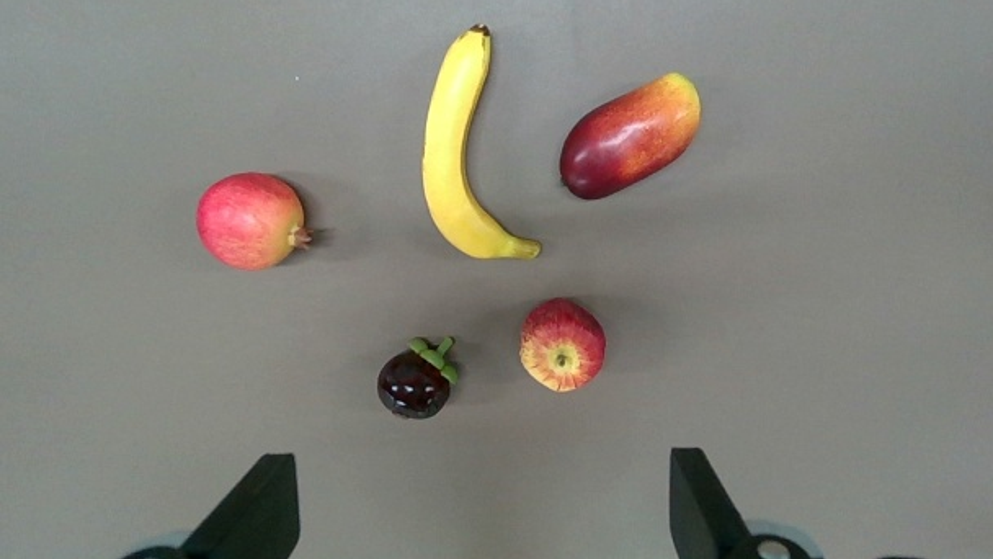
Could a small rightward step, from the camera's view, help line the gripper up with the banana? no
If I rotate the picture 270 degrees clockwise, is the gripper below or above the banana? above
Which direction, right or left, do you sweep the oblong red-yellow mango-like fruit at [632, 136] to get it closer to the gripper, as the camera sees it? left
